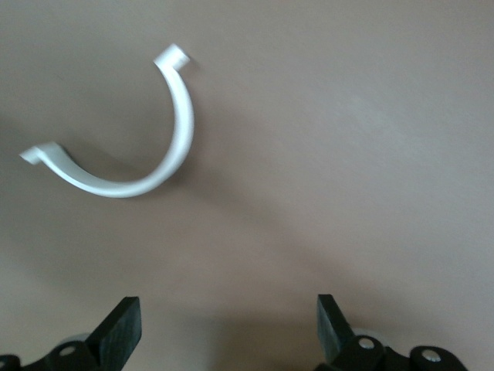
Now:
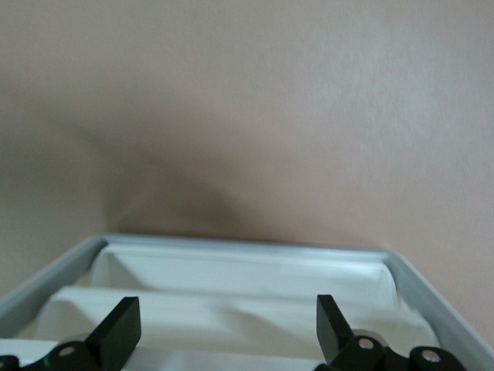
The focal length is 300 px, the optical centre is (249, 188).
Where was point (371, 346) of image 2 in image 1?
on the gripper
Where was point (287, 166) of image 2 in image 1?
hidden
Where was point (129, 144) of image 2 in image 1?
[228, 340]
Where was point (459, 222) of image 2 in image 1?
out of view
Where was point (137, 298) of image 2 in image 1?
on the gripper
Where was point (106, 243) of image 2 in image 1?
out of view
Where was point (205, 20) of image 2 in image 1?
[288, 272]
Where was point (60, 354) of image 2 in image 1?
on the gripper
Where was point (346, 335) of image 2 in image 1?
on the gripper
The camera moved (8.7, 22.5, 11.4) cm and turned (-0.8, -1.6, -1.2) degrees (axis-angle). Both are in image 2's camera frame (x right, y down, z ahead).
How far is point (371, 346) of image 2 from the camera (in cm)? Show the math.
Same point in image 1: it moves with the camera, so can't triangulate
Estimated depth ~ 10.1 cm
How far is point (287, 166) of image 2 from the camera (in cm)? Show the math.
Same point in image 1: hidden, so can't triangulate
Estimated depth ~ 26.0 cm
